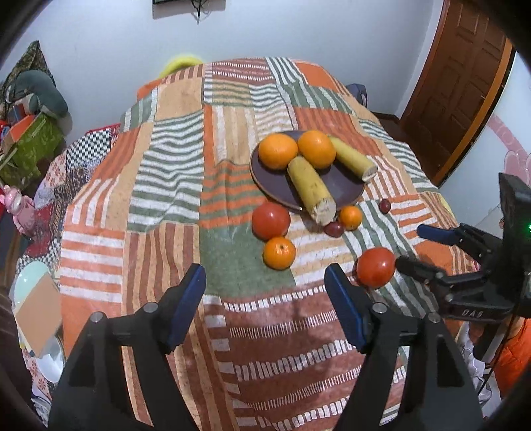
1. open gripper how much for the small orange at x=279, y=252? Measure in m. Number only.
0.038
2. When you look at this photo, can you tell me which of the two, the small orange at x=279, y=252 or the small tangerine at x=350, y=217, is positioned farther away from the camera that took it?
small tangerine
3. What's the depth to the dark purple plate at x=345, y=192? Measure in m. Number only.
0.309
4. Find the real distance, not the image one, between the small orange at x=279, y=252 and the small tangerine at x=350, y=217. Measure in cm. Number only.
11.2
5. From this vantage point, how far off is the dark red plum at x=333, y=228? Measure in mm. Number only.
261
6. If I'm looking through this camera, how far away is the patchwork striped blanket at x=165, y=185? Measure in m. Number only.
0.296
